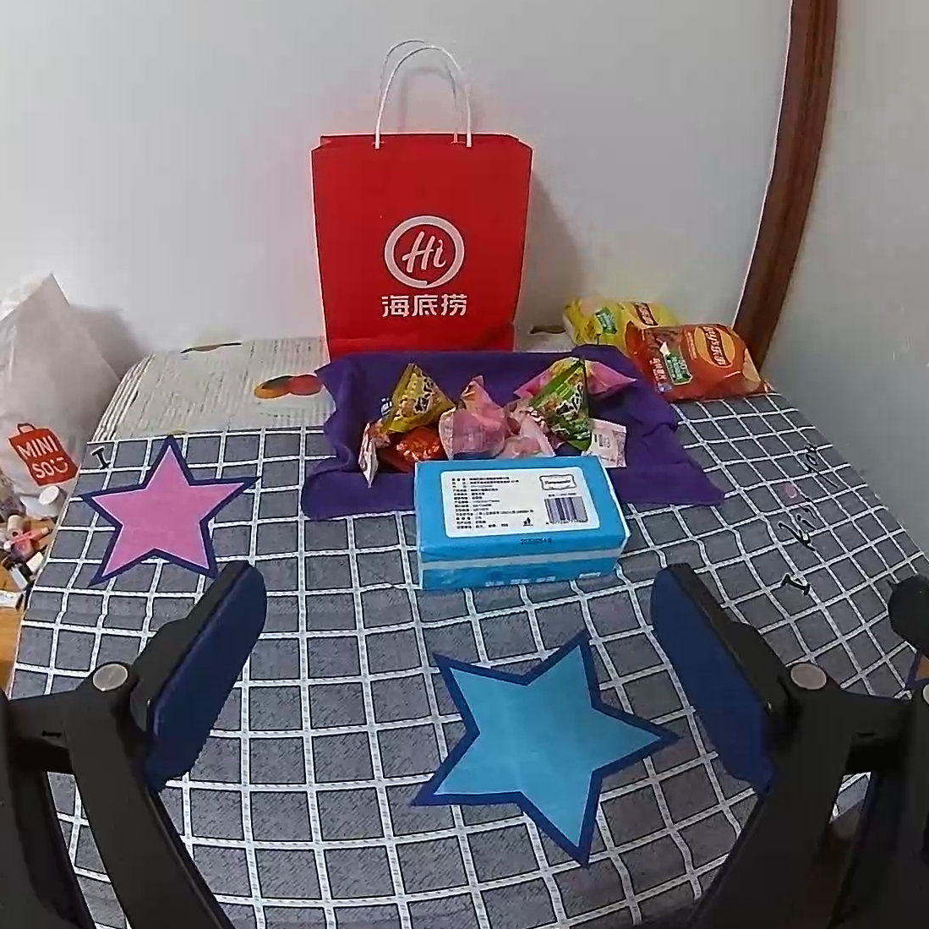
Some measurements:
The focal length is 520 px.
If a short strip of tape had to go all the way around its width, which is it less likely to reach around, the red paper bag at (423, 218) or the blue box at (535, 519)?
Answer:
the red paper bag
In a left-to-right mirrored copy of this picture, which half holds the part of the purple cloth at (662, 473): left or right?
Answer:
left
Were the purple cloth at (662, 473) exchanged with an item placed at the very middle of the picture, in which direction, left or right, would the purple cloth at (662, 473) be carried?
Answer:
left
